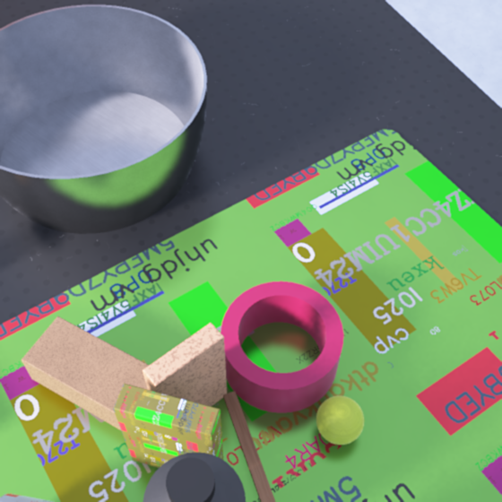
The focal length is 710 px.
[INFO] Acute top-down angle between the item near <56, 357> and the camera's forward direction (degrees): 61
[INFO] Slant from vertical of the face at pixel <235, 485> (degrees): 36
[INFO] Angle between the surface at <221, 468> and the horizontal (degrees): 54
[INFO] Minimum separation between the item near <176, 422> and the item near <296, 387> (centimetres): 5
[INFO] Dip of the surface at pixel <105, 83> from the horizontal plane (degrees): 70
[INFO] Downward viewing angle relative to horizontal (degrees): 54
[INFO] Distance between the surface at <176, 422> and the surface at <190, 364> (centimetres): 5
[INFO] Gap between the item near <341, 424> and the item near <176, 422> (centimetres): 8
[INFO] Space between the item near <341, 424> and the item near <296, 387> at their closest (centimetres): 1
